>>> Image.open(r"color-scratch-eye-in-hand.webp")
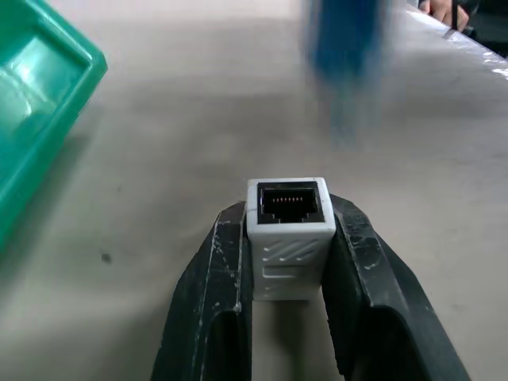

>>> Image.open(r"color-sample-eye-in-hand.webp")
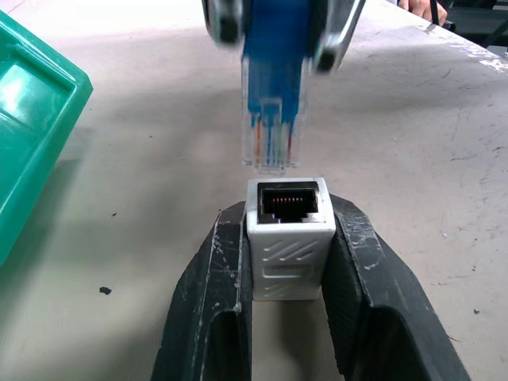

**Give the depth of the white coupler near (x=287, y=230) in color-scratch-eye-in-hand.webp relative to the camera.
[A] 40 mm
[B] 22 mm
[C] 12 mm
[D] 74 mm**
D

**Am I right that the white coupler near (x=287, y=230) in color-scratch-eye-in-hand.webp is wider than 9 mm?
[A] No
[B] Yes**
B

